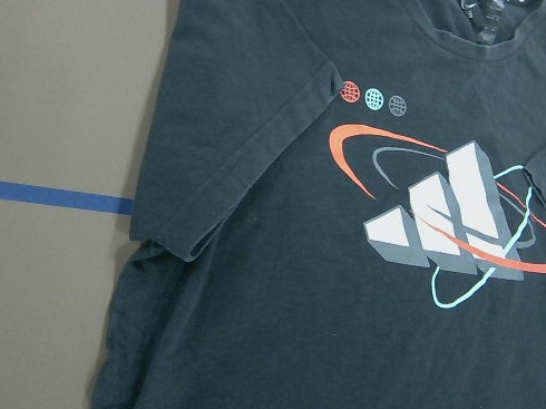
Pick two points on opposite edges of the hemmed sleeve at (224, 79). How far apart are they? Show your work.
True size: about 12.3 cm
Edge pixels: (165, 65), (327, 104)
Apparent size = sqrt((327 - 165)^2 + (104 - 65)^2) = 167 px
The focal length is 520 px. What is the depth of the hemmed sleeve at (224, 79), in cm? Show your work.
Depth = focal length * true size / apparent size = 520 * 12.3 / 167 = 38.3 cm
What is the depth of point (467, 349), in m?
0.411
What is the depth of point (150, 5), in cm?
35.5
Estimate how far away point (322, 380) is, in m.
0.355
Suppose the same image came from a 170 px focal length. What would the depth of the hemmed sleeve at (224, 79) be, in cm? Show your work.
Depth = focal length * true size / apparent size = 170 * 12.3 / 167 = 12.5 cm
